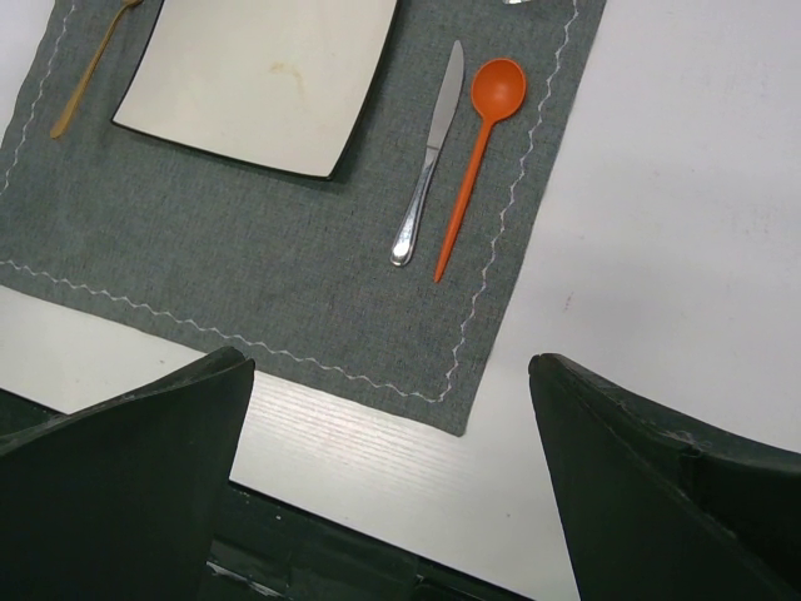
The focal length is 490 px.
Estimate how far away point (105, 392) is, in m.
0.42
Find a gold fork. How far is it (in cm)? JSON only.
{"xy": [63, 124], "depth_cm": 45.0}
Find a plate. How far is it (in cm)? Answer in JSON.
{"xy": [259, 82], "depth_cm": 41.2}
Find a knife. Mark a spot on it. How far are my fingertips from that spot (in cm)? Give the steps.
Where the fingertips would meet: pixel (389, 358), depth ≈ 14.9 cm
Knife: pixel (454, 74), depth ≈ 38.8 cm
Ahead = object depth - fingertip depth = 38.8 - 14.9 = 23.9 cm
Right of the fingertips ≈ 4.8 cm
Down from the fingertips ≈ -19.5 cm
Total distance = √(ahead² + right² + down²) = √(23.9² + 4.8² + (-19.5)²) = 31.2 cm
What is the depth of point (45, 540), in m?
0.06
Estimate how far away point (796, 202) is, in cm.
33.7
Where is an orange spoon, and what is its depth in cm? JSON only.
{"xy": [498, 84], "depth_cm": 37.3}
